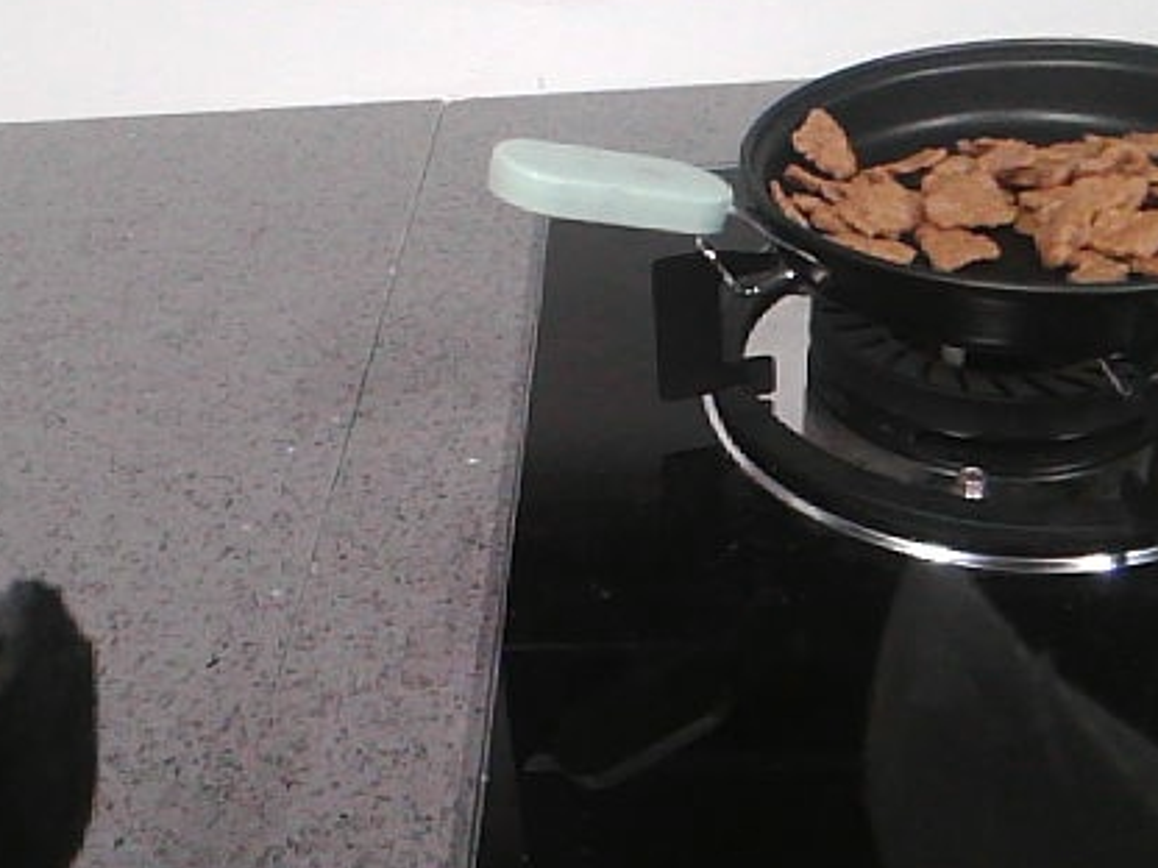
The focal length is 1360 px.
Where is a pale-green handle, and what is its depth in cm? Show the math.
Pixel: (591, 185)
Edge pixels: (488, 171), (731, 202)
Apparent span = sqrt((731 - 488)^2 + (202 - 171)^2) = 245 px
Real span: about 6.3 cm
Distance = focal length * real span / apparent span = 1360 * 6.3 / 245 = 35.0 cm
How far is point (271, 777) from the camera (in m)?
0.339
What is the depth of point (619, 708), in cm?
34.3
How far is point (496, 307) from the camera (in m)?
0.515
